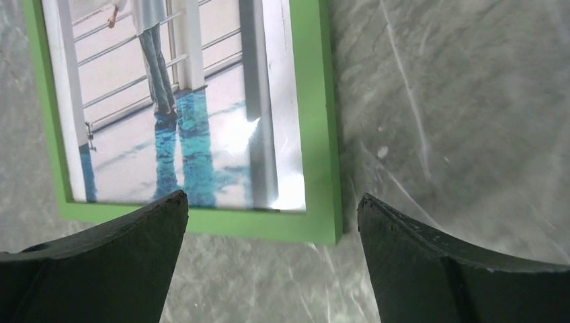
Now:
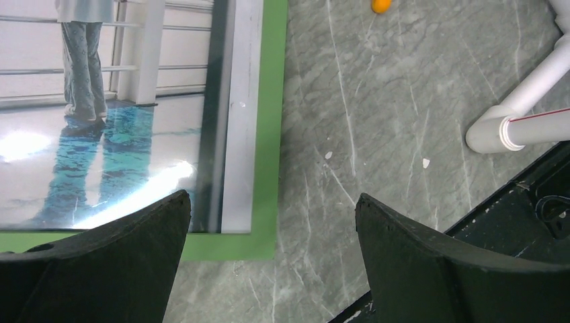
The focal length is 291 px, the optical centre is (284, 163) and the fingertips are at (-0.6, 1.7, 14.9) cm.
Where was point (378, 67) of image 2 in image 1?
out of view
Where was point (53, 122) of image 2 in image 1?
[149, 120]
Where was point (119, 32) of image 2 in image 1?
[170, 26]
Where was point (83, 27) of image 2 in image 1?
[150, 34]
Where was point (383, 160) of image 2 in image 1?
[485, 150]
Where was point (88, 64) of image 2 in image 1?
[158, 64]
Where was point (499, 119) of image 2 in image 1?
out of view
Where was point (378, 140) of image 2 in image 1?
[471, 119]
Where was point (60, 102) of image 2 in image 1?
[150, 103]
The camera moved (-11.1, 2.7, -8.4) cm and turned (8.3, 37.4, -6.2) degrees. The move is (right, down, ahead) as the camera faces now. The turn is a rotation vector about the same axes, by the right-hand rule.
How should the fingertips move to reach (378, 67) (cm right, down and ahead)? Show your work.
In image 1: out of view, so can't triangulate
Depth ≈ 28.7 cm
Right of the camera = (x - centre x) × depth / focal length = (378 - 284) × 28.7 / 291 = 9.3 cm
Down from the camera = (y - centre y) × depth / focal length = (67 - 163) × 28.7 / 291 = -9.5 cm
Offset = (right, down, depth) - fingertips = (9.3, -9.5, 28.7) - (-0.6, 1.7, 14.9) = (9.9, -11.2, 13.8) cm
Between the fingers? no
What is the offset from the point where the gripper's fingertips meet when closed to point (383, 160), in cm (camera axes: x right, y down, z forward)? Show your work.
In image 1: (485, 150)
Lens distortion: small
Corrected for the turn = (485, 150) rotated by (-8.3, -37.4, 6.2) degrees = (269, 201)
Parallax in x = 269 - 383 = -114 px
Pixels from centre = 269 - 284 = -15 px
Depth = (focal length × move right - pixels from centre × move ahead) / parallax = (291 × (-11.1) - (-15) × (-8.4)) / (-114) = (-3230.1 - 126) / (-114) = -3356.1 / (-114) = 29.4 cm
Right of the camera = (x - centre x) × depth / focal length = (383 - 284) × 29.4 / 291 = 10.0 cm
Down from the camera = (y - centre y) × depth / focal length = (160 - 163) × 29.4 / 291 = -0.3 cm
Offset = (right, down, depth) - fingertips = (10.0, -0.3, 29.4) - (-0.6, 1.7, 14.9) = (10.6, -2.0, 14.5) cm
Between the fingers? no
